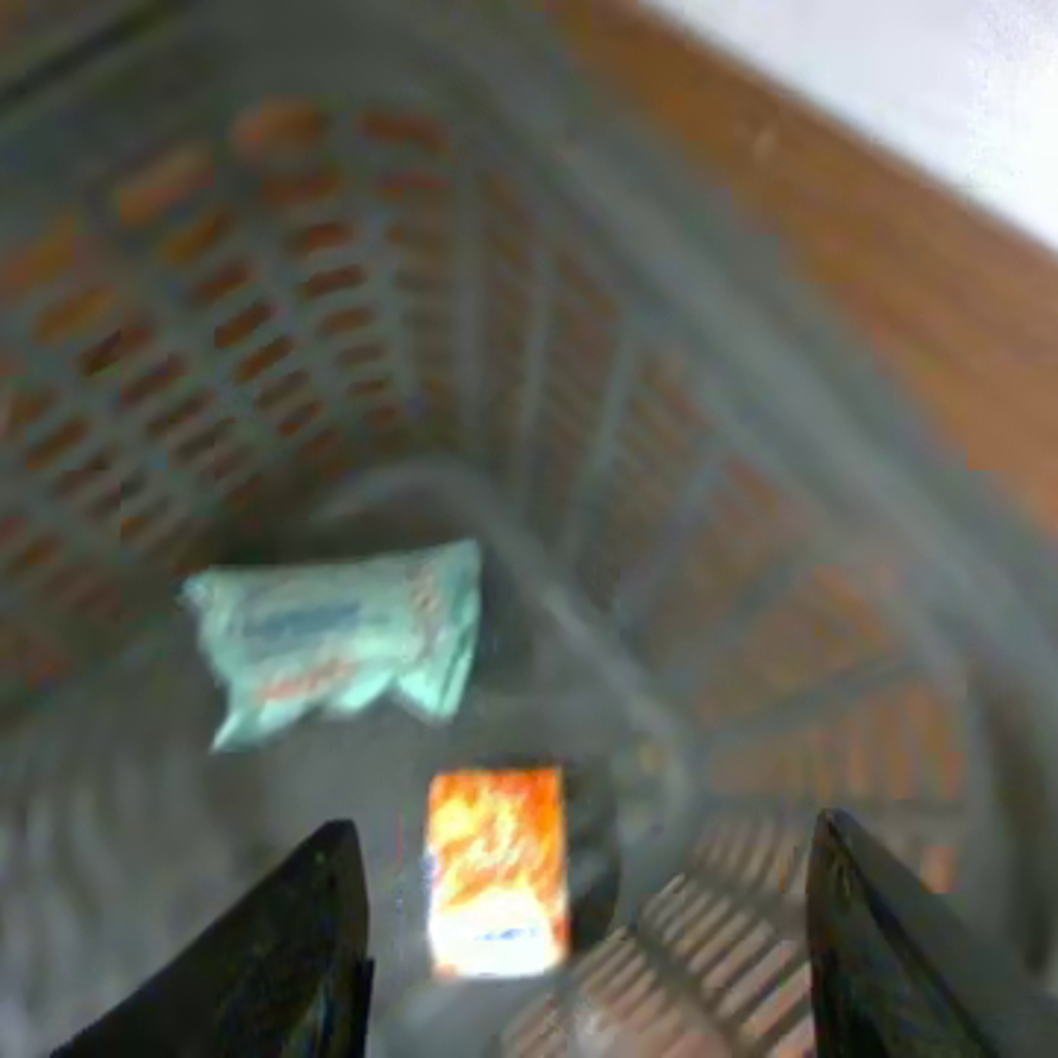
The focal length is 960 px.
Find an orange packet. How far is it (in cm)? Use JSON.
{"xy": [498, 865], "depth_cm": 37.8}
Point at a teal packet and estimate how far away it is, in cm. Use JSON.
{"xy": [342, 639], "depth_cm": 39.5}
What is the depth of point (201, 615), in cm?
40.8
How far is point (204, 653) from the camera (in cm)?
41.9
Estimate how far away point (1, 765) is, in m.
0.40
